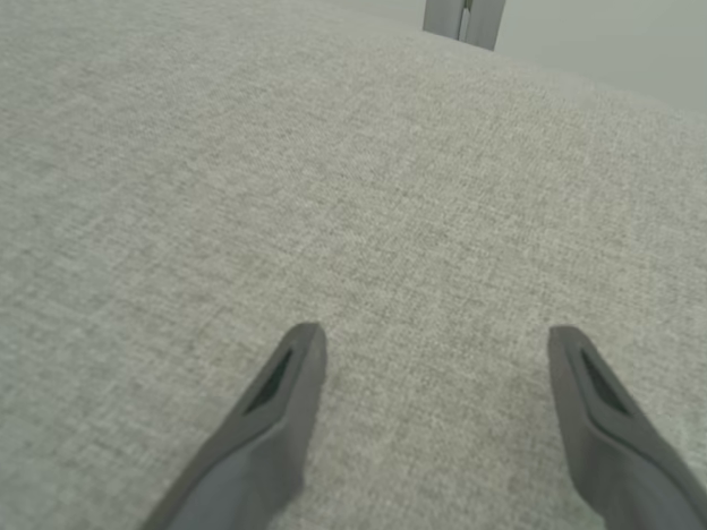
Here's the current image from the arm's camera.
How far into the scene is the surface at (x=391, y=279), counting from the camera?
Somewhere near 121 mm.

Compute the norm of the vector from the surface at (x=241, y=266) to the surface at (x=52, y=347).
Estimated: 37 mm.

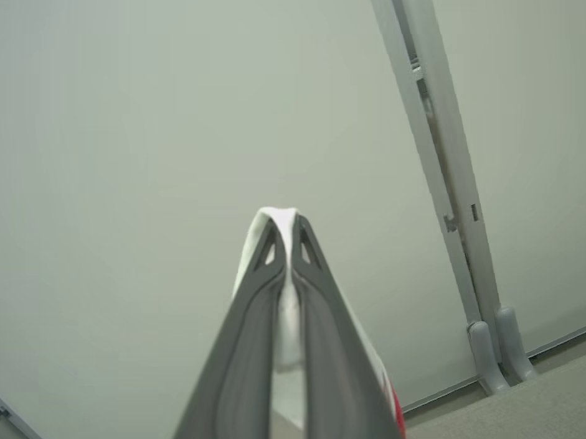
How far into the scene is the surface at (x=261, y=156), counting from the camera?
Somewhere near 475 mm.

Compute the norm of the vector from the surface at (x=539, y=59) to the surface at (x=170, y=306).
Estimated: 748 mm.

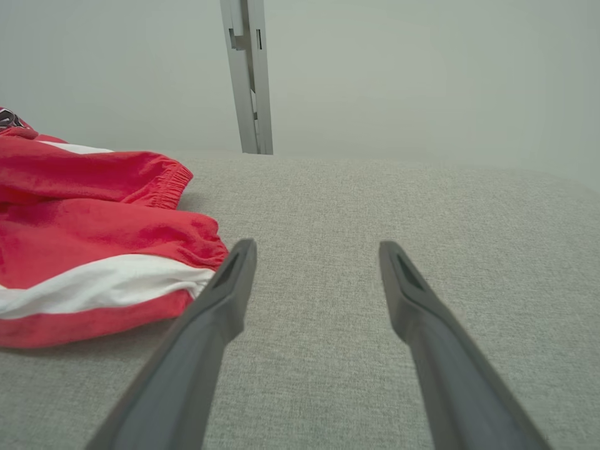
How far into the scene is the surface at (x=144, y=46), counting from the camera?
Somewhere near 639 mm.

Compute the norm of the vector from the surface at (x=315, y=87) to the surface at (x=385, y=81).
Estimated: 145 mm.

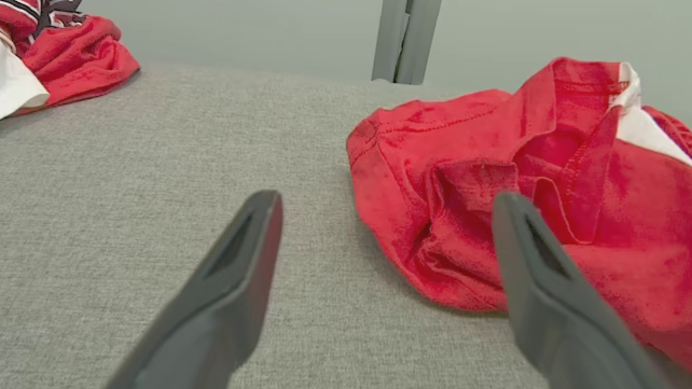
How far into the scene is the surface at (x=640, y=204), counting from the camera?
Somewhere near 214 mm.

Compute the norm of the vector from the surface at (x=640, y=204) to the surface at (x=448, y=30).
Estimated: 553 mm.

